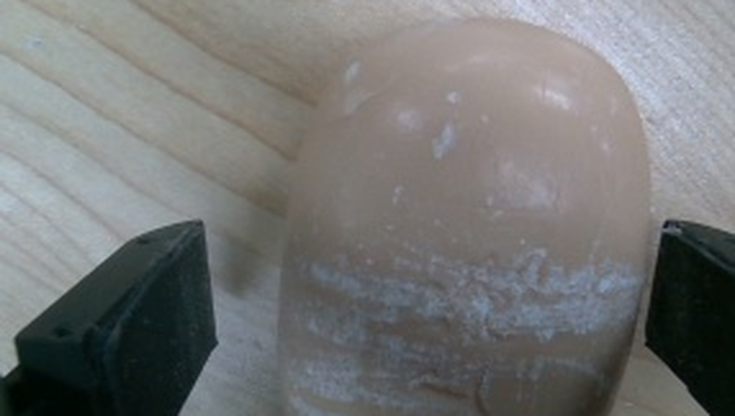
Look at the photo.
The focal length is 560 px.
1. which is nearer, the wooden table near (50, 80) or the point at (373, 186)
point at (373, 186)
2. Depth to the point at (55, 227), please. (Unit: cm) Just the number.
10.6
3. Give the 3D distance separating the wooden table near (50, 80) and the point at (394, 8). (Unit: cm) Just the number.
6.0
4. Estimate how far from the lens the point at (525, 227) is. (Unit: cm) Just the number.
6.7
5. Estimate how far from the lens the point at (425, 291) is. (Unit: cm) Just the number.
6.9
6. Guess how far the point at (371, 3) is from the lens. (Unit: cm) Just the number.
9.3
